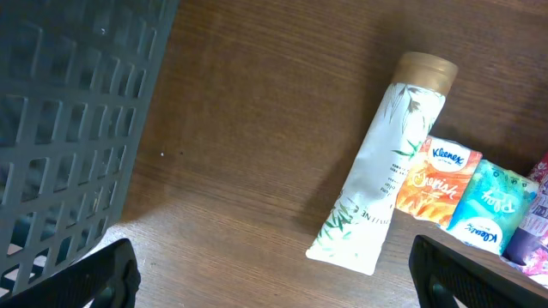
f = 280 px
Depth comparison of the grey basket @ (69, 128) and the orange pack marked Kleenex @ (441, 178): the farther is the orange pack marked Kleenex.
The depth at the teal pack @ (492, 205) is 25 centimetres.
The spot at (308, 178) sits 29 centimetres from the camera.
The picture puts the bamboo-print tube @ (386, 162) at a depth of 25 centimetres.
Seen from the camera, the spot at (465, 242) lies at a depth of 25 centimetres.
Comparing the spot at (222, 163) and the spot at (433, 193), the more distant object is the spot at (222, 163).
